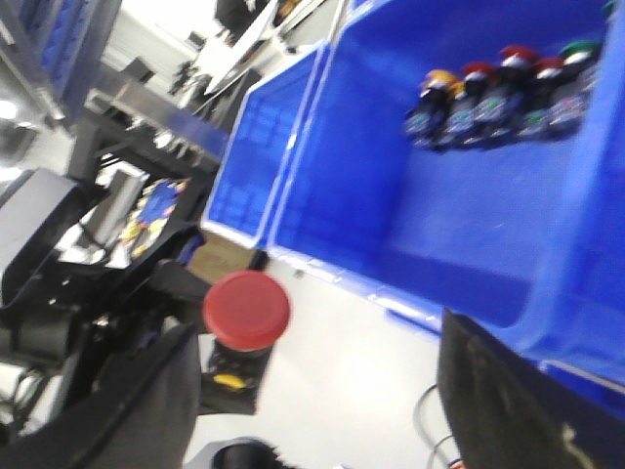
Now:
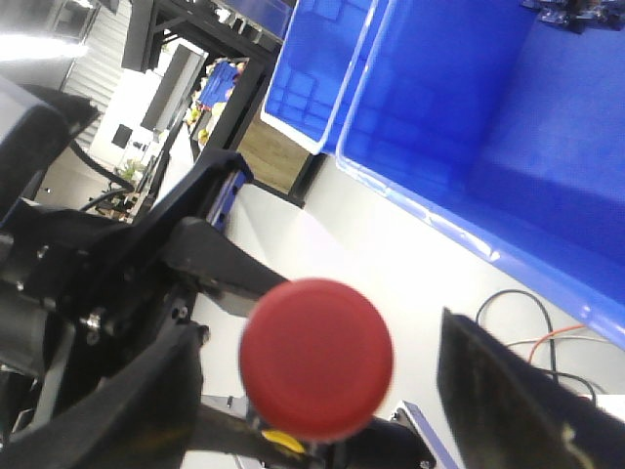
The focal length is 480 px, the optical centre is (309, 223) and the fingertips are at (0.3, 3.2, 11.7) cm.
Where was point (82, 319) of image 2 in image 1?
[94, 322]
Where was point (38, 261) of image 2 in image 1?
[63, 286]
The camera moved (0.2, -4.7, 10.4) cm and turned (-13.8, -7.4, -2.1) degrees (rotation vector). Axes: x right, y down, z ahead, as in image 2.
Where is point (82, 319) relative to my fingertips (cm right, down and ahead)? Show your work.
Same point in image 1: (94, 322)
Lens distortion: small
Corrected for the turn = (94, 322) rotated by (13.8, 7.4, 2.1) degrees = (167, 197)
Shift in y = 197 − 319 = -122 px
Pixels from centre = 197 − 223 = -26 px
Depth = (focal length × move down − pixels from centre × move ahead) ÷ shift = (480 × (-4.7) − (-26) × 10.4) ÷ (-122) = (-2256 − (-270.4)) ÷ (-122) = -1985.6 ÷ (-122) = 16.3 cm
Right of the camera = (x − centre x) × depth ÷ focal length = (82 − 309) × 16.3 ÷ 480 = -7.7 cm
Down from the camera = (y − centre y) × depth ÷ focal length = (319 − 223) × 16.3 ÷ 480 = 3.3 cm
Offset = (right, down, depth) − fingertips = (-7.7, 3.3, 16.3) − (0.3, 3.2, 11.7) = (-8.0, 0.1, 4.6) cm
Between the fingers? no
